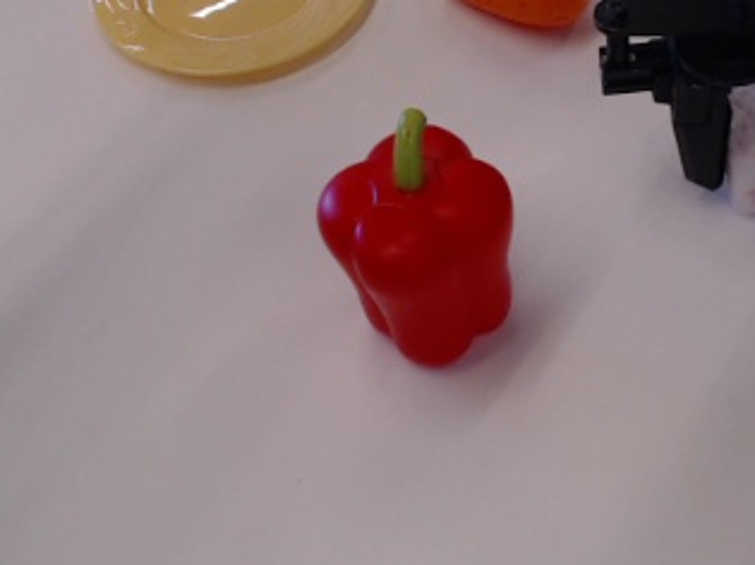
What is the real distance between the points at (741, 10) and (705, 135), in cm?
4.5
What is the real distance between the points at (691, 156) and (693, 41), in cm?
3.8
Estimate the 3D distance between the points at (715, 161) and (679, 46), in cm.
4.2
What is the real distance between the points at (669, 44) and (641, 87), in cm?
1.6
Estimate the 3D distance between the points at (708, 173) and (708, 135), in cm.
1.9
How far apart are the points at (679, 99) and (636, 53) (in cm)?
1.9
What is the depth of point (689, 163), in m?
0.423
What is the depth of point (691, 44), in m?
0.399
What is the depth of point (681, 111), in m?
0.403
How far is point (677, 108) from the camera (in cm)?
40.3
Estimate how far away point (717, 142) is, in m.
0.415
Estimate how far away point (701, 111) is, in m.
0.403
